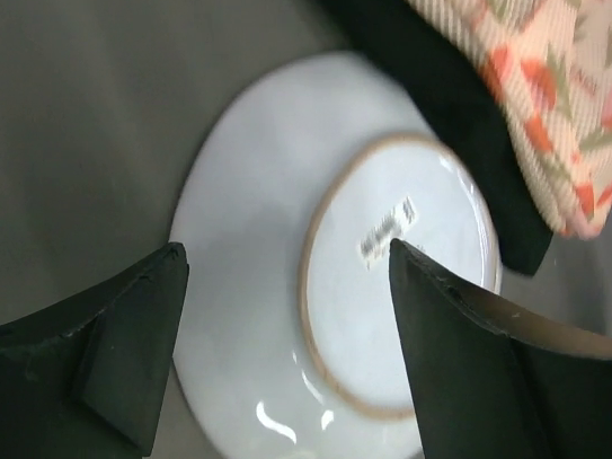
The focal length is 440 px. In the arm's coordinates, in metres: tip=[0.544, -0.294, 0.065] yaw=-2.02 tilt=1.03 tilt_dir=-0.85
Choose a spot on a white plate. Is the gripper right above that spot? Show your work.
White plate: pixel (244, 297)
Going straight down, the gripper lands at: (238, 246)
Offset right in the image ≈ 0.003 m
Offset up in the image ≈ -0.022 m
Image right, in the arm's axes = (cos(yaw), sin(yaw)) = (cos(-2.02), sin(-2.02)) = (-0.434, -0.901)
Image up, in the arm's axes = (-sin(yaw), cos(yaw)) = (0.901, -0.434)
Move = offset right · image right + offset up · image up = 0.003 · (-0.434, -0.901) + (-0.022) · (0.901, -0.434) = (-0.021, 0.007) m
New position = tip + move = (0.544, -0.294) + (-0.021, 0.007) = (0.523, -0.287) m
Distance to move = √((-0.021)² + 0.007²) = 0.022 m
Lined up (within 0.02 m)? 0.022 ≥ 0.02, so no
